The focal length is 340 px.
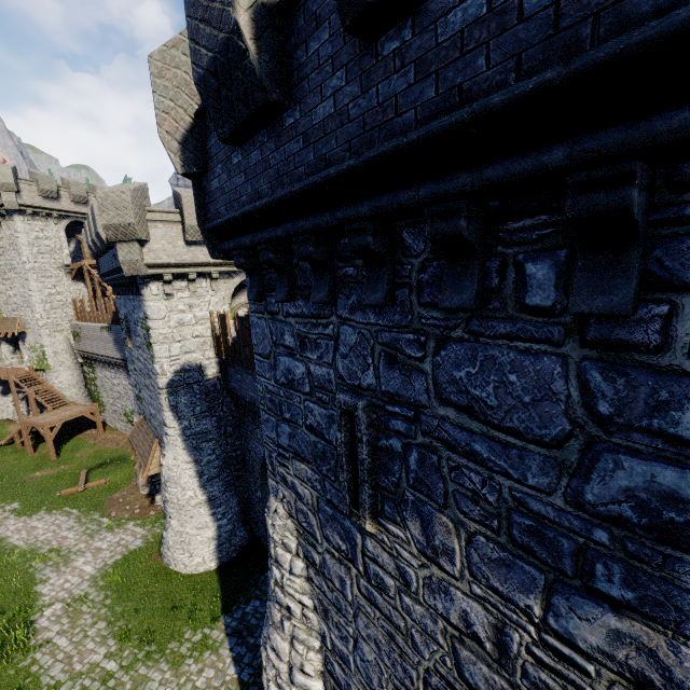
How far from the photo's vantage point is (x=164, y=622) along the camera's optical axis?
14078 mm

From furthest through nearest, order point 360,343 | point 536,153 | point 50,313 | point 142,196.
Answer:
1. point 50,313
2. point 142,196
3. point 360,343
4. point 536,153

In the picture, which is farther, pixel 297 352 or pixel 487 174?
pixel 297 352

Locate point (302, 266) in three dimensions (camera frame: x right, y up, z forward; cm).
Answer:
(-60, 111, 490)

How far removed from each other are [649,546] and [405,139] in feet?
10.7

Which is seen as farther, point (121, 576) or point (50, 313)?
point (50, 313)

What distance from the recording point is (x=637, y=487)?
2.28 metres

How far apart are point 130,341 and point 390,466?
64.7 ft

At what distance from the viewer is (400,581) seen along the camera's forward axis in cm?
439

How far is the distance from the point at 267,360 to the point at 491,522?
435 centimetres

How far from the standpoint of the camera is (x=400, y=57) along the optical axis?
2.56m

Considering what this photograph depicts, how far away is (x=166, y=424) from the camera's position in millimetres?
15719

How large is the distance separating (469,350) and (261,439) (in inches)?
559

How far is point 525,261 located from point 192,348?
15.7m

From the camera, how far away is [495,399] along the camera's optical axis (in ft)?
9.71

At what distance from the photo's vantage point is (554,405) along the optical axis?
260 cm

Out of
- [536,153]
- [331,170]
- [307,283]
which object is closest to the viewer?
[536,153]

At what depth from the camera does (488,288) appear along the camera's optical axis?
284cm

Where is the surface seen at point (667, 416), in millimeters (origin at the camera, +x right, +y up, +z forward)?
(1969, -437, 2104)

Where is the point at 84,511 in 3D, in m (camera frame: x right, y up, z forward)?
(-16.19, -10.36, 21.45)

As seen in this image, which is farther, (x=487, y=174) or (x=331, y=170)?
(x=331, y=170)

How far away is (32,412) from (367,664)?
37.9m

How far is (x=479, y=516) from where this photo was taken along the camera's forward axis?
3.29m
